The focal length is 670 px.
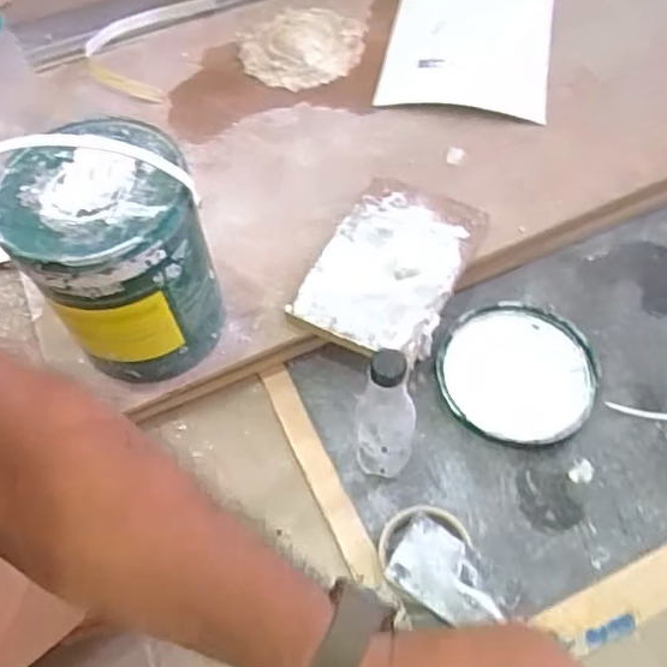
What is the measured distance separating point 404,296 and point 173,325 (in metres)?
0.246

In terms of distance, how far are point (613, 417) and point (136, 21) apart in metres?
0.936

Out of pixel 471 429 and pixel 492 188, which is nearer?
pixel 471 429

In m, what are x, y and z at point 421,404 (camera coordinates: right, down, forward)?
(0.096, 0.077, 0.734)

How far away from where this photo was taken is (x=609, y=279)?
2.614 feet

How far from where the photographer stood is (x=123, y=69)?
96.8cm

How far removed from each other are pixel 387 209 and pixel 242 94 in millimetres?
322

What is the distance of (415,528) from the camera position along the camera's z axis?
635mm

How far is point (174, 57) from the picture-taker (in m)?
0.992

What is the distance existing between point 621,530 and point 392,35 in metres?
0.725

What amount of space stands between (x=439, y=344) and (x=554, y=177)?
0.264 meters

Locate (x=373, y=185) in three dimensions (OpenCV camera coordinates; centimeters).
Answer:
(4.9, -18.3, 83.5)

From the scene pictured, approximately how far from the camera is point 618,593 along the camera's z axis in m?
0.616

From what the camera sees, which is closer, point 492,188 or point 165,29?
point 492,188

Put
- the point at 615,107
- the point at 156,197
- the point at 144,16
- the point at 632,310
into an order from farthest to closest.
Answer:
the point at 144,16
the point at 615,107
the point at 632,310
the point at 156,197

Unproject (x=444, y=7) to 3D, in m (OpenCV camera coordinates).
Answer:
(0.158, -0.465, 0.962)

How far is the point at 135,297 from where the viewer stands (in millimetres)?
593

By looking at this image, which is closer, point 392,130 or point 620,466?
point 620,466

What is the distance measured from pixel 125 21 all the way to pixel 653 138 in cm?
81.4

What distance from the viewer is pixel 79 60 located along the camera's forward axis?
0.992 meters

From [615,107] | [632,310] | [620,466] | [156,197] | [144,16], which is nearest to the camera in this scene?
[156,197]

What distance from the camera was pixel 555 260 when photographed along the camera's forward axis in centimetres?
81.3

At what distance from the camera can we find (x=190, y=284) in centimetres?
63.9
